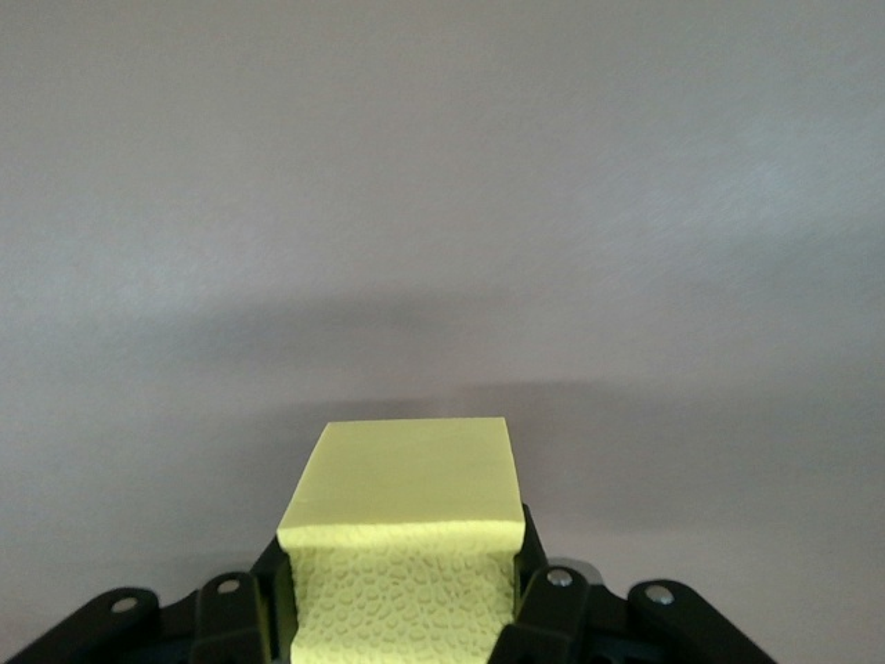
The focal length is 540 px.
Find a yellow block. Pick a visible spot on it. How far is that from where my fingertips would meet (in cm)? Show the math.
Where the fingertips would meet: pixel (410, 529), depth ≈ 16.4 cm
Yellow block: pixel (401, 531), depth ≈ 12.8 cm
Forward = object depth − fingertip depth = 12.8 − 16.4 = -3.6 cm
Right of the fingertips ≈ 0.0 cm
Down from the fingertips ≈ -1.2 cm
Total distance = √(forward² + right² + down²) = √((-3.6)² + 0.0² + (-1.2)²) = 3.8 cm
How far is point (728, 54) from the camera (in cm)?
22.3
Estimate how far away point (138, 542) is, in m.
0.277
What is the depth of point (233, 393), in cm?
26.2
